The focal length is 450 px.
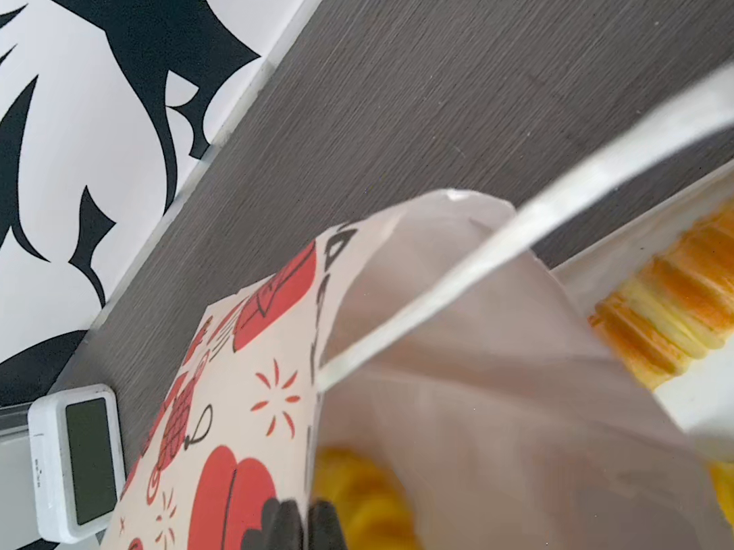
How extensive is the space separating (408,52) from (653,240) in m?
0.207

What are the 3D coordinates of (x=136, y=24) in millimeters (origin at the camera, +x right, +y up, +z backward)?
(-184, 186, -333)

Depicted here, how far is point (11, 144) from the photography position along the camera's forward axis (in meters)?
0.325

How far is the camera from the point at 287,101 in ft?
1.319

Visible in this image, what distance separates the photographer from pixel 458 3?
13.66 inches

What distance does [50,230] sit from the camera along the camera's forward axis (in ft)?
1.316

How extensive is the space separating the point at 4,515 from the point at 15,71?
476mm

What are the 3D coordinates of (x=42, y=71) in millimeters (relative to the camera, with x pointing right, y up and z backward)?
(-246, 144, -308)

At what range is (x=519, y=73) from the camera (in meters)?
0.329

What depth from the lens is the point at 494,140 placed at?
333 mm

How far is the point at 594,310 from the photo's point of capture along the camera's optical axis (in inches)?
11.83

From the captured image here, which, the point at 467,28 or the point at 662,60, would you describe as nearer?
the point at 662,60

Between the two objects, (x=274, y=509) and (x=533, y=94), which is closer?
(x=274, y=509)

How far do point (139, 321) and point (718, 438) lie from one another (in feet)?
1.565

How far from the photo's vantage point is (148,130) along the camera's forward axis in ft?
1.326

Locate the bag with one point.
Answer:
(232,433)

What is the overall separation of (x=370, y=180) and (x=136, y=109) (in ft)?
0.725

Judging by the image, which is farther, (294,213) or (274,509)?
(294,213)
